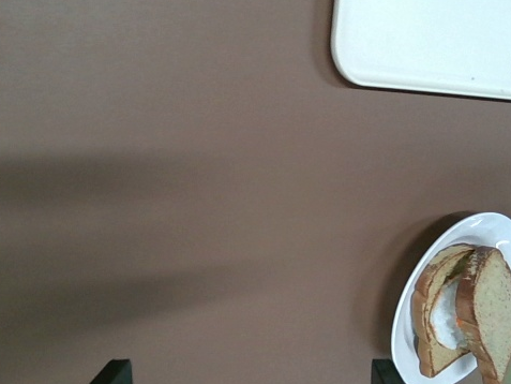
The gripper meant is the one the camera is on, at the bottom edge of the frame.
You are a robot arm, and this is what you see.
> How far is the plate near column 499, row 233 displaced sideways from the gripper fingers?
Right 26.8 centimetres
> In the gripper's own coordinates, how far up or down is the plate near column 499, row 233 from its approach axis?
Up 1.1 centimetres
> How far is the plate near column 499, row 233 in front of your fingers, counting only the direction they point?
32.1 centimetres
